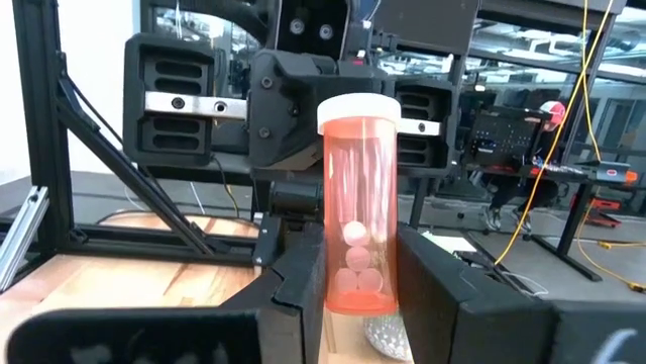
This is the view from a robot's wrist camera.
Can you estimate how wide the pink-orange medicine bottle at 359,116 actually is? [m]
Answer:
Approximately 0.022 m.
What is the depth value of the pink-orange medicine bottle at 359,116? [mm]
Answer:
Approximately 97 mm.
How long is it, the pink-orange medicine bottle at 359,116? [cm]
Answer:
Approximately 6.3 cm.
